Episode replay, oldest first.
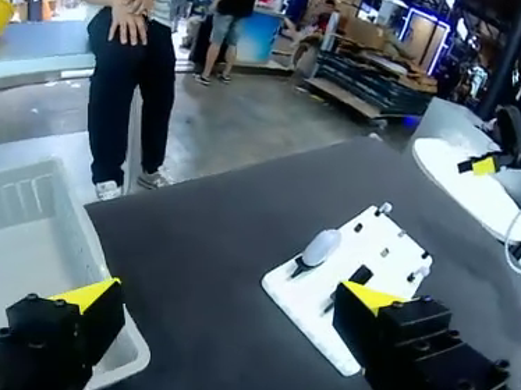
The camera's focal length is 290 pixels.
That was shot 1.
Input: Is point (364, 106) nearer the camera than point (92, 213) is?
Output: no
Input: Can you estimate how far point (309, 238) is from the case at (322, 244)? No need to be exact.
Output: 8cm
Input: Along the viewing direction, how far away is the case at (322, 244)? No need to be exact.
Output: 32cm
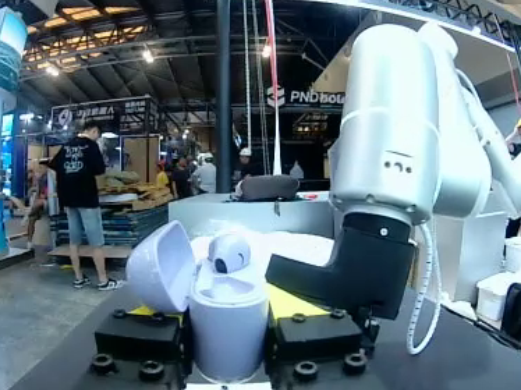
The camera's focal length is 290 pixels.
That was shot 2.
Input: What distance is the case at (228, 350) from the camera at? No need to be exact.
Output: 9cm
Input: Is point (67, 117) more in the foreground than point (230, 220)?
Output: no
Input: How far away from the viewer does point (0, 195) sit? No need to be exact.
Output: 213cm
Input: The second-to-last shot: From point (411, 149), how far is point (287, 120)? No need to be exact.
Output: 151cm
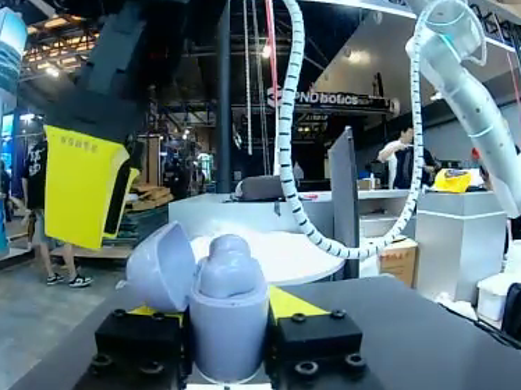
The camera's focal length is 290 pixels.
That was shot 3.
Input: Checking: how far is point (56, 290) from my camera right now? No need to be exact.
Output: 192cm
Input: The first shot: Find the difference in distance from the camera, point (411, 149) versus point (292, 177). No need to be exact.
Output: 59cm
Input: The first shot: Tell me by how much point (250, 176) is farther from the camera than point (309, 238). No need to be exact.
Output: 7cm
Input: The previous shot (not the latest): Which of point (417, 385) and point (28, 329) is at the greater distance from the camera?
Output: point (28, 329)
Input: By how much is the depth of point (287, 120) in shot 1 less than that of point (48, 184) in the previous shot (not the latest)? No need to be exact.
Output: 54cm
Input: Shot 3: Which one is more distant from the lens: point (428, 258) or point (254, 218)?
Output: point (428, 258)
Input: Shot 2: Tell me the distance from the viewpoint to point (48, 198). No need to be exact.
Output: 297cm
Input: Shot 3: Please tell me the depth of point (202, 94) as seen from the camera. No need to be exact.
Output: 541cm
